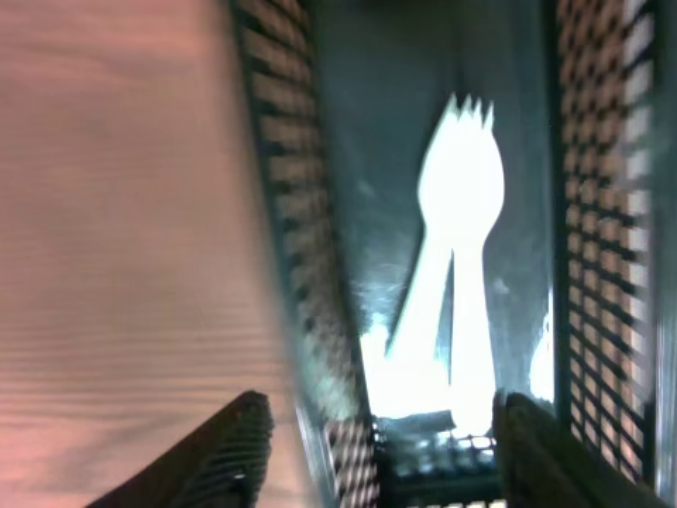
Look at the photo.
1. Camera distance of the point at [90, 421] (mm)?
Somewhere near 283 mm.
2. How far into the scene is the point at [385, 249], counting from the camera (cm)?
Close to 23.4 cm.
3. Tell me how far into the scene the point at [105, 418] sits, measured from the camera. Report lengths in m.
That's 0.281 m.
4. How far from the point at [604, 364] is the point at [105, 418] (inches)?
Approximately 10.7 in.
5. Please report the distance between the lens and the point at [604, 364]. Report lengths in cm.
It's 18.5 cm away.
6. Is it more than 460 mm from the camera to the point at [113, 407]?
no
